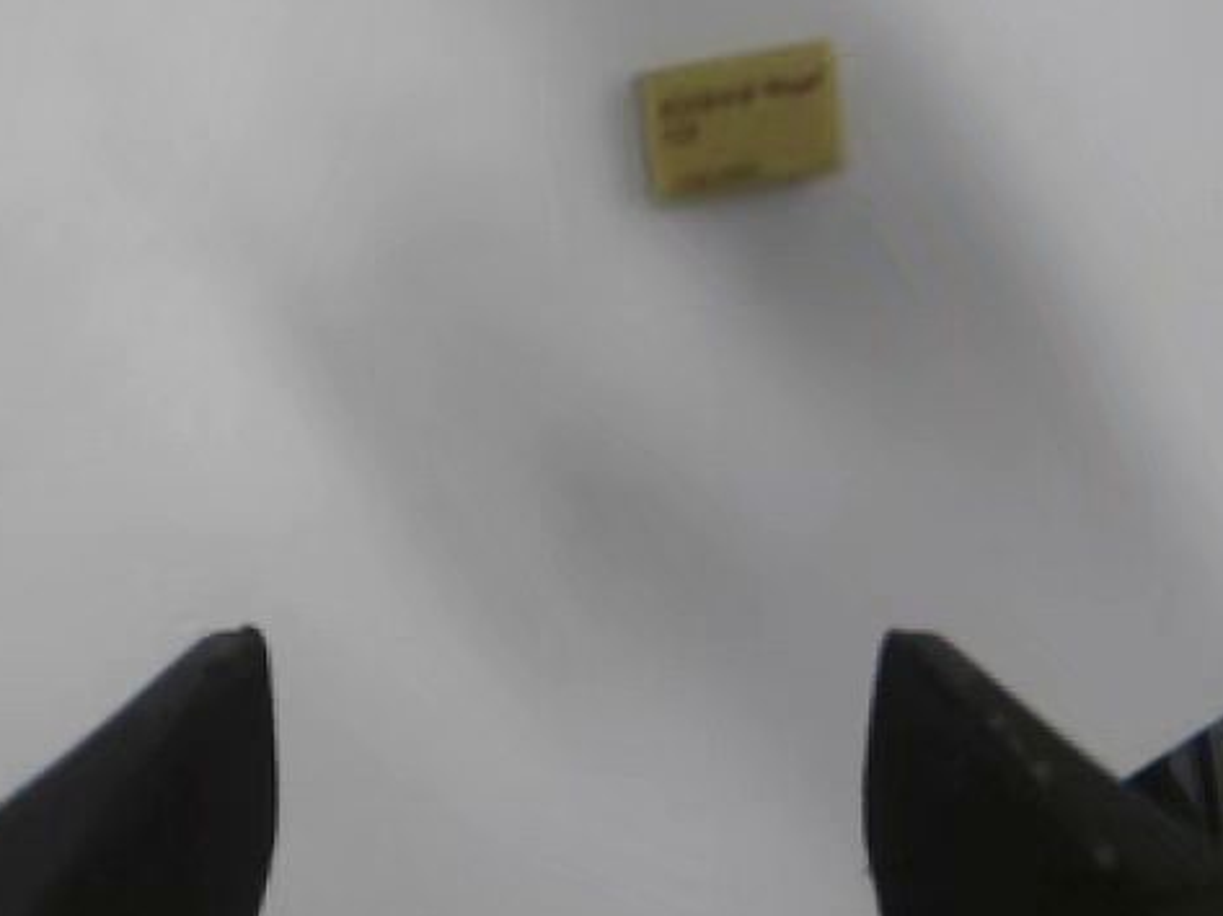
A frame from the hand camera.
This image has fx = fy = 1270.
**Question:** Figure out the length of the yellow eraser near (743,120). A rough figure will do.
**Answer:** Maybe 32 mm.

**Question:** Tell me the width of the yellow eraser near (743,120) in the real world. A rough figure will do.
**Answer:** Close to 21 mm.

**Question:** camera to the yellow eraser near (743,120) distance pls
A rough figure will do.
**Answer:** Roughly 212 mm from the viewpoint.

